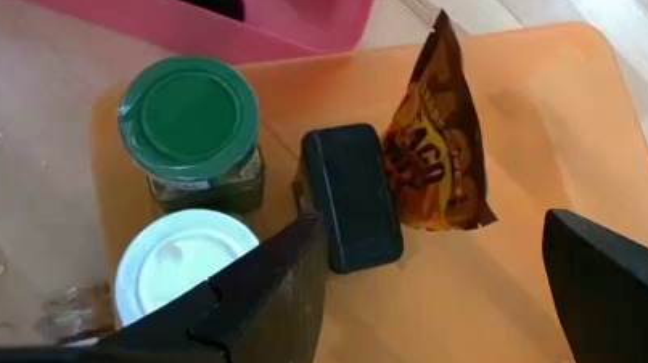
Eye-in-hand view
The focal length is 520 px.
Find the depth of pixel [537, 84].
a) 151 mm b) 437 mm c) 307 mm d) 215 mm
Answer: c
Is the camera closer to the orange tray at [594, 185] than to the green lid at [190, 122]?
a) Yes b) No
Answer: b
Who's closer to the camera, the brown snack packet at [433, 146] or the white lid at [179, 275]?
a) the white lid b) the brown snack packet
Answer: a
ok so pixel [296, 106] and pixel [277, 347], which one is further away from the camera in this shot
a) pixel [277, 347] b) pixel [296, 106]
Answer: b
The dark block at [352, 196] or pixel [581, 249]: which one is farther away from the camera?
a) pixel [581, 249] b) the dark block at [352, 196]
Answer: b
